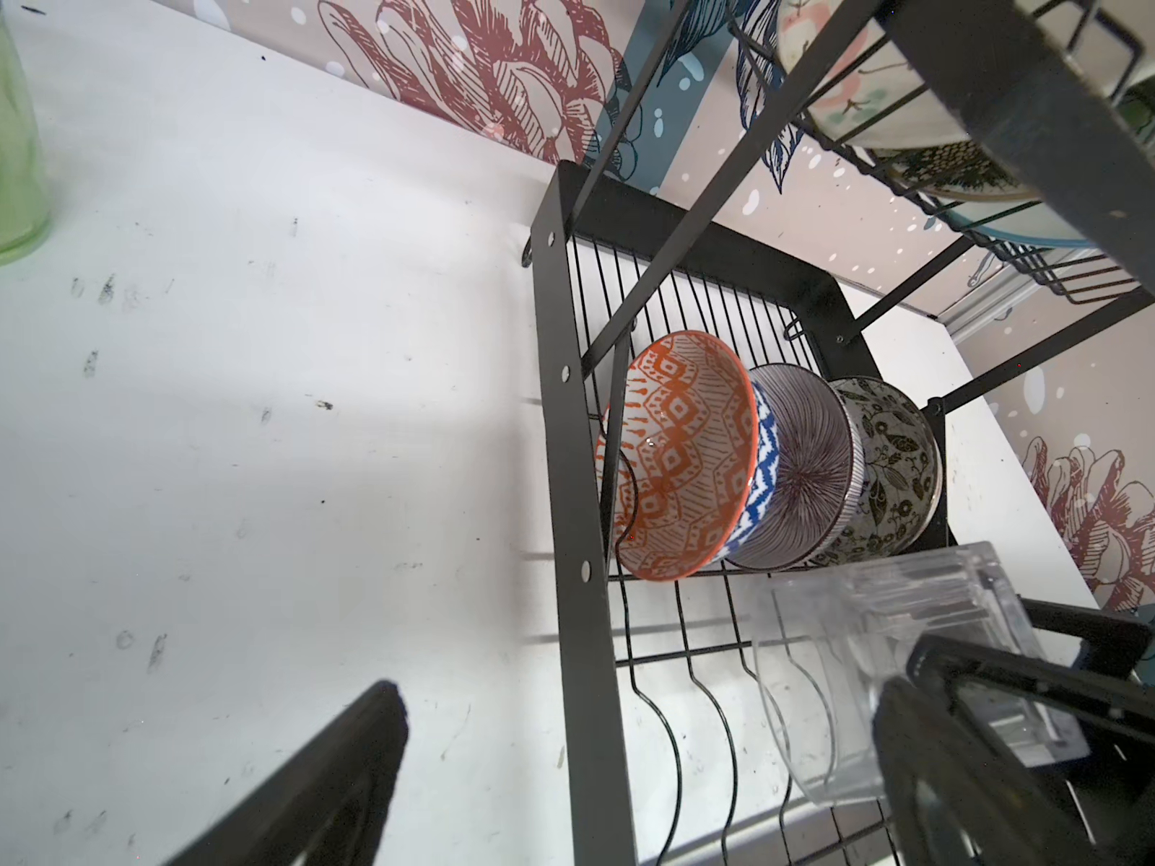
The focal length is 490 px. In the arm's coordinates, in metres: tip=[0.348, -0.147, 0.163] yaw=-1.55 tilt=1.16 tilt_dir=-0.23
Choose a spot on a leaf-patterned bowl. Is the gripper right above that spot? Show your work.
Leaf-patterned bowl: pixel (901, 491)
Spot straight below the gripper: (450, 756)
Gap right in the image ≈ 0.248 m
Gap up in the image ≈ 0.140 m
Image right, in the arm's axes = (cos(yaw), sin(yaw)) = (cos(-1.55), sin(-1.55)) = (0.021, -1.000)
Image up, in the arm's axes = (-sin(yaw), cos(yaw)) = (1.000, 0.021)
Move = gap right · image right + gap up · image up = 0.248 · (0.021, -1.000) + 0.140 · (1.000, 0.021) = (0.145, -0.245) m
Target = tip + move = (0.348, -0.147) + (0.145, -0.245) = (0.493, -0.392) m
Length of the move = √(0.145² + (-0.245)²) = 0.285 m
Lined up (within 0.02 m)? 0.285 ≥ 0.02, so no
